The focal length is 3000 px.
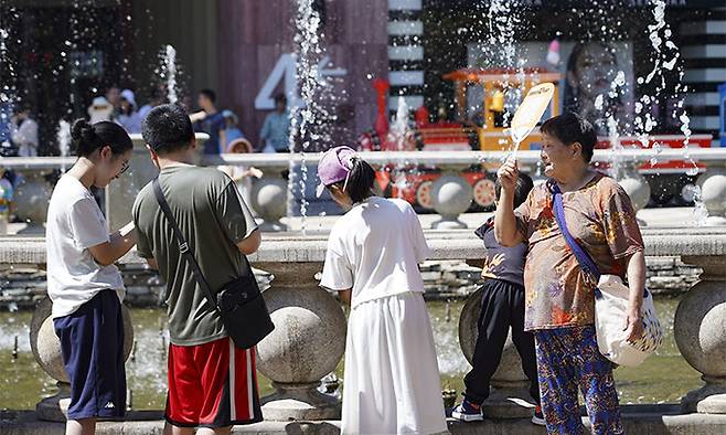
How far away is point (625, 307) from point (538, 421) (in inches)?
65.4

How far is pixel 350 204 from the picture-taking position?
10.7 meters

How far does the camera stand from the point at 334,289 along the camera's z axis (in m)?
10.6

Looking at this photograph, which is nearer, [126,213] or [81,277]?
[81,277]

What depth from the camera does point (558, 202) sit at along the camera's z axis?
10.2 m

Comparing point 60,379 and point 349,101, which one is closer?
point 60,379

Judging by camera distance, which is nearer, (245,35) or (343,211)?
(343,211)

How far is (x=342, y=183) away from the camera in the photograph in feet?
34.7

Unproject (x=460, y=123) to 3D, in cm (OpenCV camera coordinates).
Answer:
(129, -125, 3962)

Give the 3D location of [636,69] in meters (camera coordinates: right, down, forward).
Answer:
(3.95, -2.15, 43.37)

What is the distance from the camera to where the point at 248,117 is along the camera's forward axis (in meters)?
43.7

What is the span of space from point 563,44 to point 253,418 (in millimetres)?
33327

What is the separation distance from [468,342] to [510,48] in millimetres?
32700

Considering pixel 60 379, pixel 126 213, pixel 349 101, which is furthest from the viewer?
pixel 349 101

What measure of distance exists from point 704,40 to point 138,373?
26.9 metres

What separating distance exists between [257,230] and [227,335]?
374 mm

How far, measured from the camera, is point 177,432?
10305 millimetres

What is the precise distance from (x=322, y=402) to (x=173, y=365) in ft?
5.06

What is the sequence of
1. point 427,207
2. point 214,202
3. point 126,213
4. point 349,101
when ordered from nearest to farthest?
point 214,202, point 126,213, point 427,207, point 349,101

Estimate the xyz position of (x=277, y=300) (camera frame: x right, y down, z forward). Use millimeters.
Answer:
(-329, 321, 11547)

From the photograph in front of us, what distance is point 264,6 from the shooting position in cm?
4403

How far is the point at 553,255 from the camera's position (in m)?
10.2

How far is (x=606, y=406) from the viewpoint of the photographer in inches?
403
